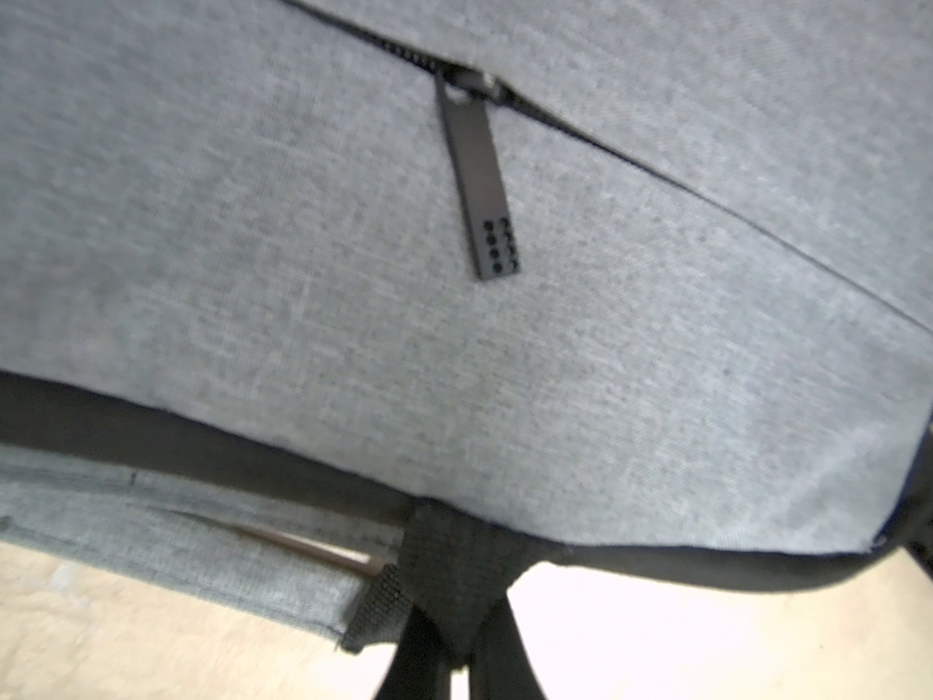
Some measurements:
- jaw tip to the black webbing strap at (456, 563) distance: 15 millimetres.
